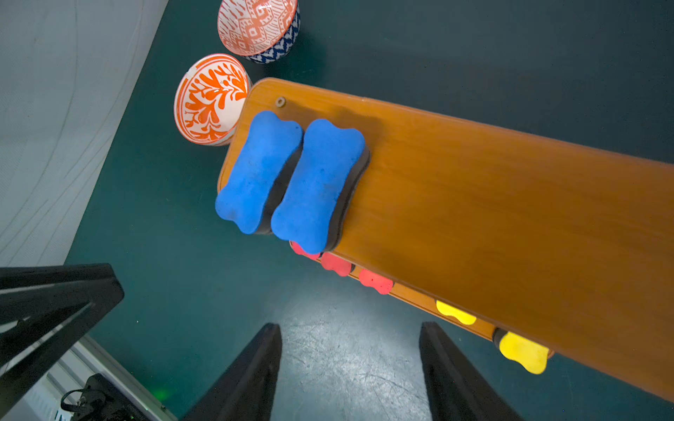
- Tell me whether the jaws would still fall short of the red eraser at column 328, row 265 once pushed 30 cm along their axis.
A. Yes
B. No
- B
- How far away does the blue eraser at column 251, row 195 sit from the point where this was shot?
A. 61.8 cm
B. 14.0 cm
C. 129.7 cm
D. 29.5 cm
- B
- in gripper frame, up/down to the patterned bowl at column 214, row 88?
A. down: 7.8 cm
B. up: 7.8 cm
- B
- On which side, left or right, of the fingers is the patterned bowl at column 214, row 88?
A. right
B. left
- B
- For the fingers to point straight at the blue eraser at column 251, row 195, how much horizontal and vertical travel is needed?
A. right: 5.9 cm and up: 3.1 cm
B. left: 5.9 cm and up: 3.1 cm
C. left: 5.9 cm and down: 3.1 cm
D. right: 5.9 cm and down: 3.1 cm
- B
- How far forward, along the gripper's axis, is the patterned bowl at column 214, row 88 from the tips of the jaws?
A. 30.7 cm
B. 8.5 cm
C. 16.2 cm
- A
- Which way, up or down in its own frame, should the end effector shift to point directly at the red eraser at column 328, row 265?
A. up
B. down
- B
